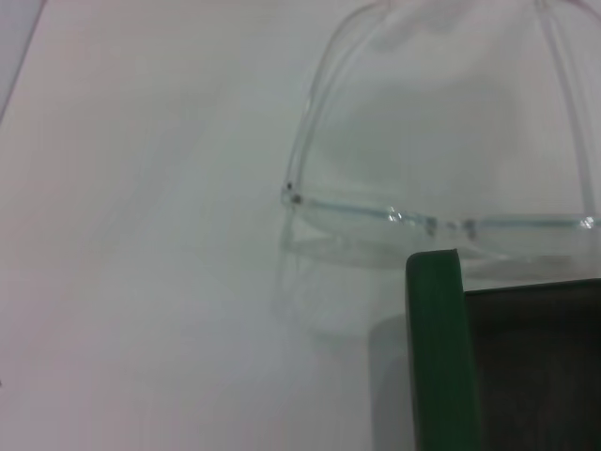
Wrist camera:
The camera is separated from the bridge at pixel (441, 224) by 11.0 in.
Pixel (122, 229) lies at roughly 13.2 in from the camera.
The camera sees pixel (317, 195) at a depth of 11.9 in.
